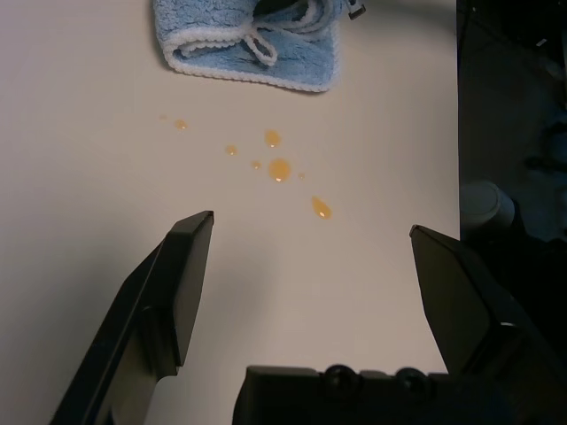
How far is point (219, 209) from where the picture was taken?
8.94 inches

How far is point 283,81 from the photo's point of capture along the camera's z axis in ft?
0.88

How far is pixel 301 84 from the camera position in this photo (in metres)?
0.27

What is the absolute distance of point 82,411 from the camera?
57 millimetres

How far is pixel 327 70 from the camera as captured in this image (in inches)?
11.35

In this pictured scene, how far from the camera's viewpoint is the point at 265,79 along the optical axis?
0.27 metres

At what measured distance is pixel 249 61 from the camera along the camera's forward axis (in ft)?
0.87

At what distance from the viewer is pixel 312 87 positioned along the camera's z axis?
0.906 feet

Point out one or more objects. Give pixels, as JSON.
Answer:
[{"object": "water", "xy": [280, 167]}]
